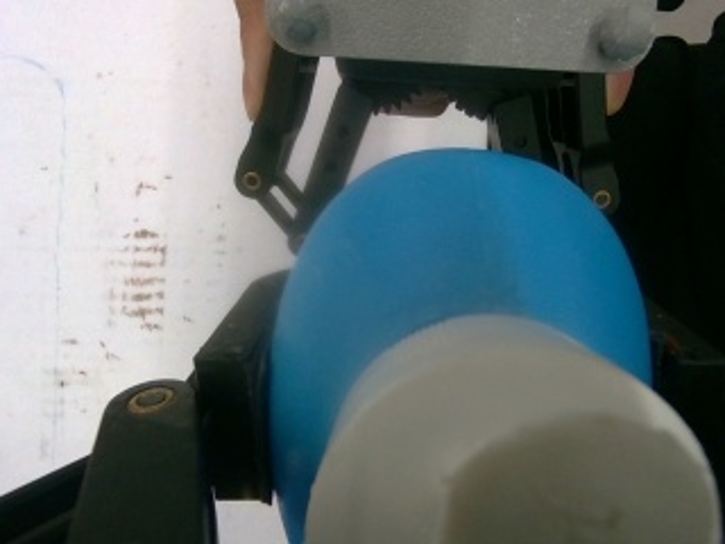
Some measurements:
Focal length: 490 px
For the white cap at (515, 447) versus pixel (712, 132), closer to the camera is the white cap at (515, 447).
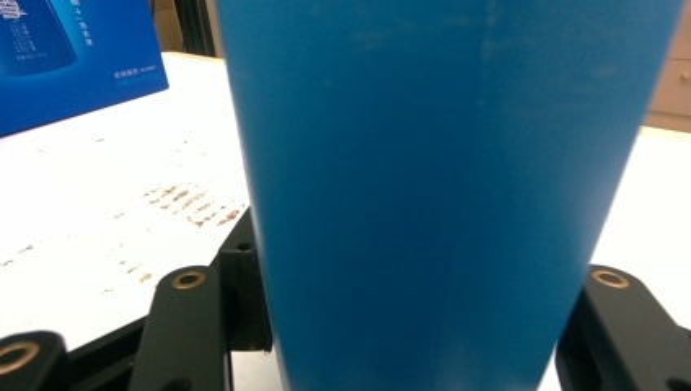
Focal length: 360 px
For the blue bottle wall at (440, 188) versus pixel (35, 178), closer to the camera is the blue bottle wall at (440, 188).
